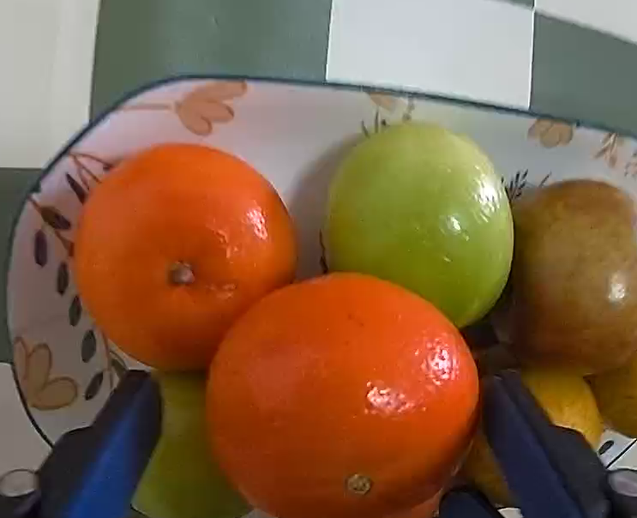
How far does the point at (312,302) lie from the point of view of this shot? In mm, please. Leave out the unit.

104

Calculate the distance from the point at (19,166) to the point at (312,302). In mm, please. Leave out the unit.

124

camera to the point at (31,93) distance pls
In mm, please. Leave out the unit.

154

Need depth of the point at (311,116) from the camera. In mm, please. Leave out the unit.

152

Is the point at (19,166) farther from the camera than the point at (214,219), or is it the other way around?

point at (19,166)

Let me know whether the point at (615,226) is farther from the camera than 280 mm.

No

